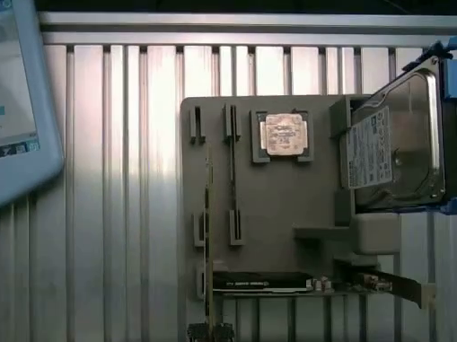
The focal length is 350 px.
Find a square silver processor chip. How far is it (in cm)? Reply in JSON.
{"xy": [285, 129], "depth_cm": 36.4}
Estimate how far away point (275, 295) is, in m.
0.308
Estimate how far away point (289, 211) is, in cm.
37.5
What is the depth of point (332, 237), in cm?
28.5
